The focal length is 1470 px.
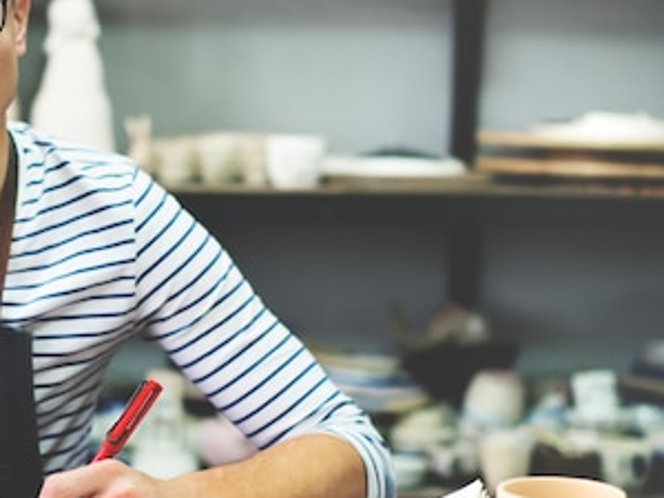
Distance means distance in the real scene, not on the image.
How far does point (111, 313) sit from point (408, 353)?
1.09 meters

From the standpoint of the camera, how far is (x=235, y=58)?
2884 mm

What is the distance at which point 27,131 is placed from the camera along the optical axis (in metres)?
1.81

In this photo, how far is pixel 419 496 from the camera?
2513mm

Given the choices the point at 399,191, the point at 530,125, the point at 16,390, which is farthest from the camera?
the point at 530,125

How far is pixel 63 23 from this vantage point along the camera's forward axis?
2594 millimetres

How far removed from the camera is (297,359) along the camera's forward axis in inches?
67.0

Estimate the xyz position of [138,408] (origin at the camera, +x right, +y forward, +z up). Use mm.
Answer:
(-178, 1343, -147)

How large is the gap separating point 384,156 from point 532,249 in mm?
543

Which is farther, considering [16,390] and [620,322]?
[620,322]

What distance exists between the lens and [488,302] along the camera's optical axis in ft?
9.87

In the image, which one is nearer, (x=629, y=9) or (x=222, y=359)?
(x=222, y=359)

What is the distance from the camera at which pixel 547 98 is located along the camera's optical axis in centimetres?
301

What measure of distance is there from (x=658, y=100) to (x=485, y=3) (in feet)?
1.34

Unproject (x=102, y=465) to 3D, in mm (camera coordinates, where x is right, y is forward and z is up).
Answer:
(-198, 1263, -188)

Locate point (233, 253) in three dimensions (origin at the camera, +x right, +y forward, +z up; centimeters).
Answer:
(-19, 291, -1)

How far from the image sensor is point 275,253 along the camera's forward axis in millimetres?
2920

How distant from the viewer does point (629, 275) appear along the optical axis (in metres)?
3.06

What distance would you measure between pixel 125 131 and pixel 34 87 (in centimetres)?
19

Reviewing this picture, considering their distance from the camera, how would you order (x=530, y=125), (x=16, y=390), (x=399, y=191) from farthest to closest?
(x=530, y=125)
(x=399, y=191)
(x=16, y=390)

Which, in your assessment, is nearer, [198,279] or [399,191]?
[198,279]

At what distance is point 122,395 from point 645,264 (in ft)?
3.66

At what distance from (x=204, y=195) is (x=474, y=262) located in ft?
2.23
